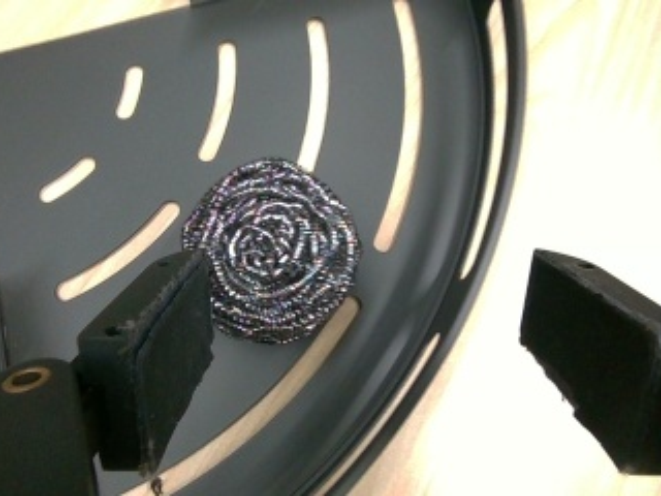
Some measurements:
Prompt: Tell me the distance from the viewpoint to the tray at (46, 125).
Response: 18.9 centimetres

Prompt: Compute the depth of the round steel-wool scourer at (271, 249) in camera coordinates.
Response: 13.5 centimetres

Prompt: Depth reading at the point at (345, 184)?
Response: 18.4 centimetres

